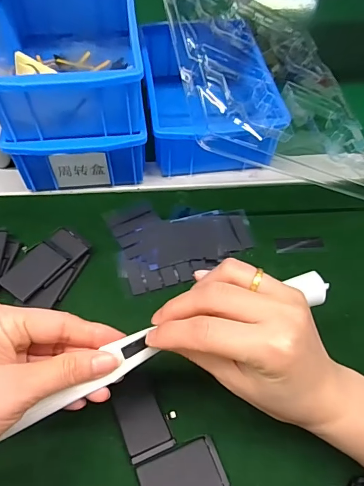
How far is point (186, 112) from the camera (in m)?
0.399
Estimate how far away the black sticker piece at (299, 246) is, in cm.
38.5
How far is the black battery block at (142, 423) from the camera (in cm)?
29.7
